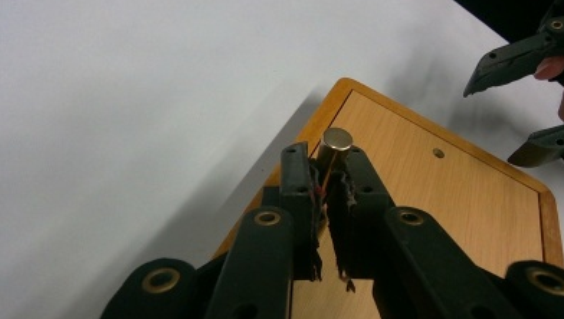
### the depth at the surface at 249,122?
Its depth is about 14.4 centimeters.

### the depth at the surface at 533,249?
Its depth is about 11.1 centimeters.

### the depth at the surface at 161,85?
Its depth is about 13.5 centimeters.

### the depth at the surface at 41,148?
Its depth is about 10.4 centimeters.

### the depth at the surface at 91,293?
Its depth is about 9.0 centimeters.

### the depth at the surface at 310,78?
Its depth is about 17.7 centimeters.

